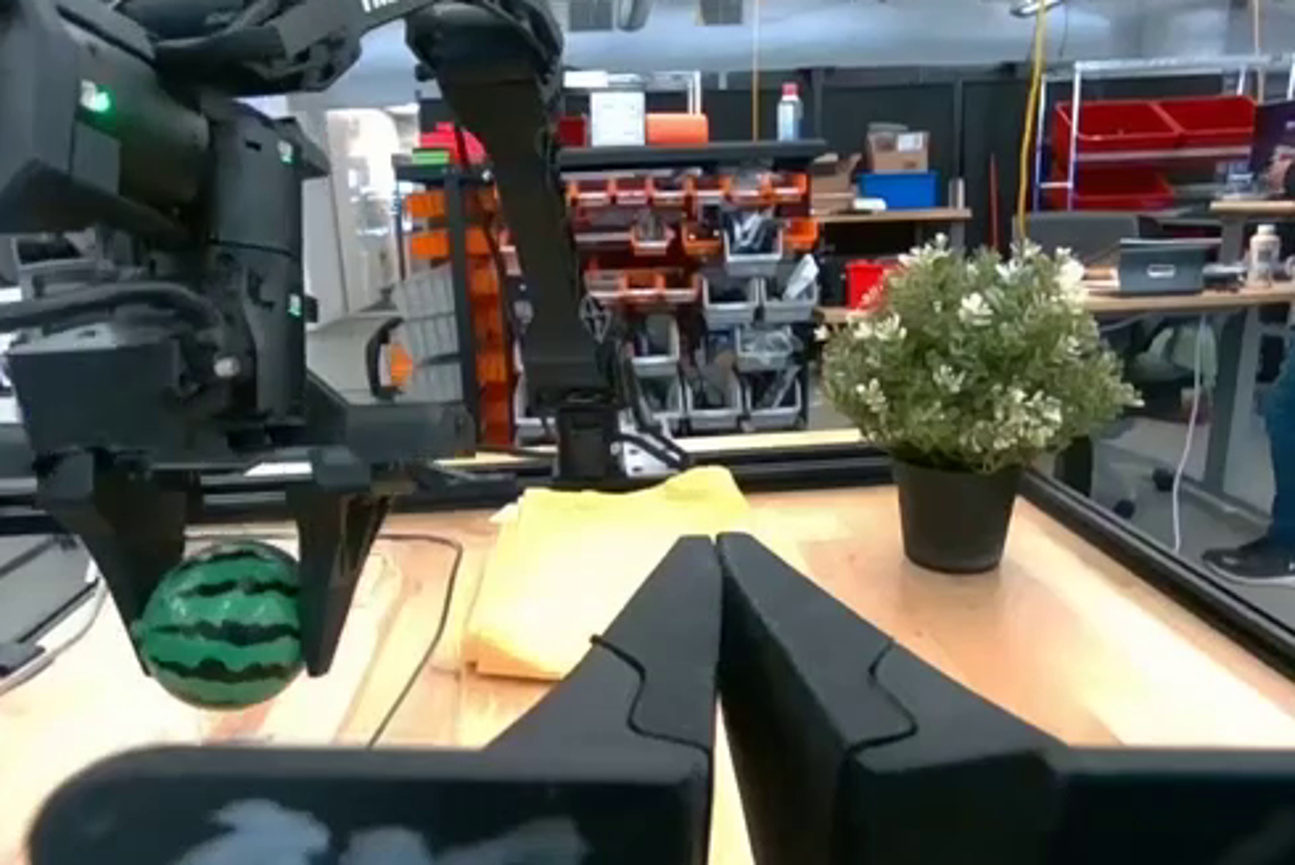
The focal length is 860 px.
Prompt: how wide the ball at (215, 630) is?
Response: About 2.3 in.

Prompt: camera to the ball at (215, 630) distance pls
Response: About 11.7 in.

